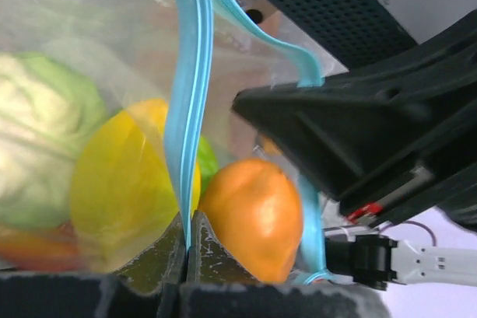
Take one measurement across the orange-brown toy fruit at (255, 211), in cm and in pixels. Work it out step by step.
True span ≈ 5.8 cm
Edges: (218, 171), (295, 253)
Span in pixels = √((295 − 218)² + (253 − 171)²) = 112 px
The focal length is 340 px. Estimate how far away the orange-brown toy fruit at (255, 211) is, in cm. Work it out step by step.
Depth = focal length × true span ÷ span in pixels = 340 × 5.8 ÷ 112 = 17.6 cm
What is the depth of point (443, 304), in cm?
73.4
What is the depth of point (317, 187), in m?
0.19
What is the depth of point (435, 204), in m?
0.15
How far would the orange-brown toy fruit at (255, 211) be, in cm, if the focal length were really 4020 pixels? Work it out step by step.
Depth = focal length × true span ÷ span in pixels = 4020 × 5.8 ÷ 112 = 208.2 cm
